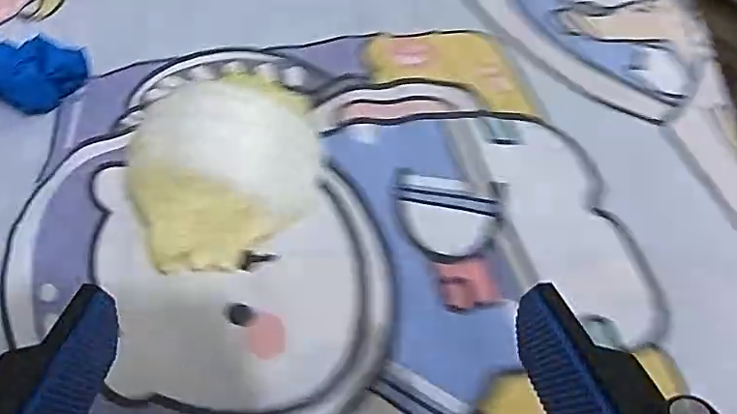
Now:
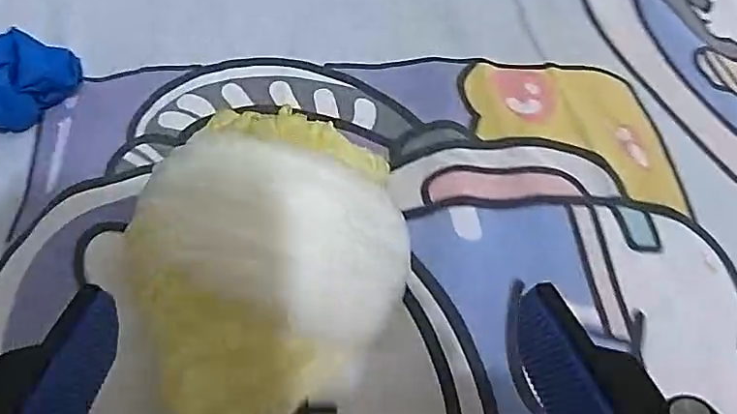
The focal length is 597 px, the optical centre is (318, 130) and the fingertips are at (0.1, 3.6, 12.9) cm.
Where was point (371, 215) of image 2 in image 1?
[296, 138]
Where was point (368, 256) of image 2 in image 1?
[294, 163]
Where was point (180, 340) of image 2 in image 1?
[163, 224]
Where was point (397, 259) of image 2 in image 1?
[315, 163]
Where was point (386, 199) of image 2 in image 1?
[307, 127]
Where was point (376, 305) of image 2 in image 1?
[300, 191]
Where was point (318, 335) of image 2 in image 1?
[258, 213]
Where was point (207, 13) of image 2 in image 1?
[180, 23]
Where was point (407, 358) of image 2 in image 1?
[323, 221]
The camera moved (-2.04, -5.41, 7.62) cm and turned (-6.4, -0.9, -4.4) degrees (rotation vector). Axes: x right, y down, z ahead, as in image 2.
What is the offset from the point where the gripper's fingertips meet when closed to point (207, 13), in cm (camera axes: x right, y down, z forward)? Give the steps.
Same point in image 1: (180, 23)
Lens distortion: small
With the camera's turn undone = (180, 23) rotated by (6.4, 0.9, 4.4) degrees = (198, -57)
Parallax in y = -57 − 13 = -70 px
Pixels from centre = -57 − 130 = -187 px
Depth = (focal length × move down − pixels from centre × move ahead) ÷ parallax = (597 × (-5.41) − (-187) × 7.62) ÷ (-70) = (-3229.77 − (-1424.94)) ÷ (-70) = -1804.83 ÷ (-70) = 25.8 cm
Right of the camera = (x − centre x) × depth ÷ focal length = (207 − 318) × 25.8 ÷ 597 = -4.8 cm
Down from the camera = (y − centre y) × depth ÷ focal length = (13 − 130) × 25.8 ÷ 597 = -5.1 cm
Offset = (right, down, depth) − fingertips = (-4.8, -5.1, 25.8) − (0.1, 3.6, 12.9) = (-4.9, -8.7, 12.9) cm
Between the fingers? no
